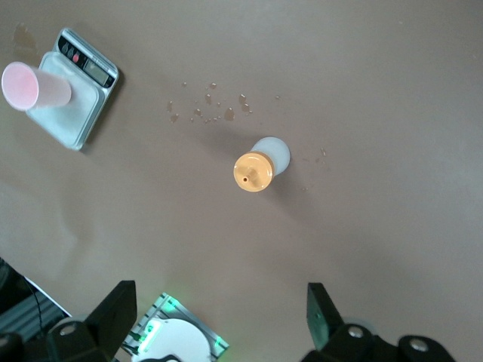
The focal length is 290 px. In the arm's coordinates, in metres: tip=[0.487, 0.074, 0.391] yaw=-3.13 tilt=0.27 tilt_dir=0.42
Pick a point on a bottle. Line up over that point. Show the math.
Bottle: at (267, 160)
Spot straight below the gripper: (287, 168)
Gap right in the picture ≈ -0.013 m
Gap up in the picture ≈ 0.038 m
Picture right, in the arm's axes = (cos(yaw), sin(yaw)) = (cos(-3.13), sin(-3.13)) = (-1.000, -0.012)
Picture up, in the arm's axes = (-sin(yaw), cos(yaw)) = (0.012, -1.000)
Move = gap right · picture right + gap up · picture up = -0.013 · (-1.000, -0.012) + 0.038 · (0.012, -1.000) = (0.013, -0.038) m
Target = tip + move = (0.487, 0.074) + (0.013, -0.038) = (0.500, 0.036) m
Distance to move = √(0.013² + (-0.038)²) = 0.040 m
Lined up to begin with (within 0.02 m)? 0.040 ≥ 0.02, so no
